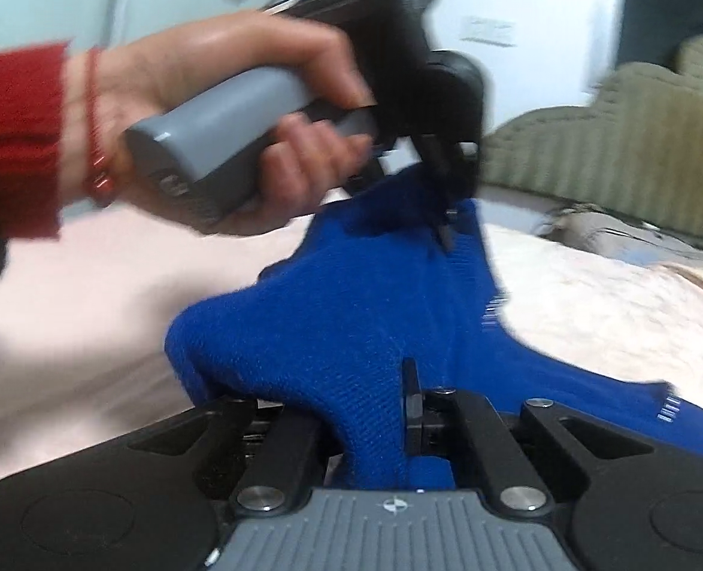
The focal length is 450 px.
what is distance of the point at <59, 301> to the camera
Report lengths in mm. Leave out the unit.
317
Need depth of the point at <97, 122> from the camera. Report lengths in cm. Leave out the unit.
12.1
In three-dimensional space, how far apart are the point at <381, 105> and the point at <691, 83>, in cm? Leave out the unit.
148.2
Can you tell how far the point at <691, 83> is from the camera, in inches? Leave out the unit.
40.7
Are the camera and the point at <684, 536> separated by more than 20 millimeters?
yes
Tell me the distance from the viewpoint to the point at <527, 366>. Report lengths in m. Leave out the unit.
0.318
